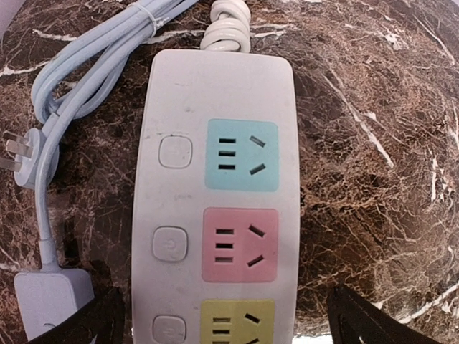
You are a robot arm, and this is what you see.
Prompt: Moving from the white plug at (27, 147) to the white power strip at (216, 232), does the horizontal pixel coordinate increase?
Response: Yes.

Prompt: Which arrow key, left or right, moves a cursor on this image from the white plug toward the white power strip?
Response: Right.

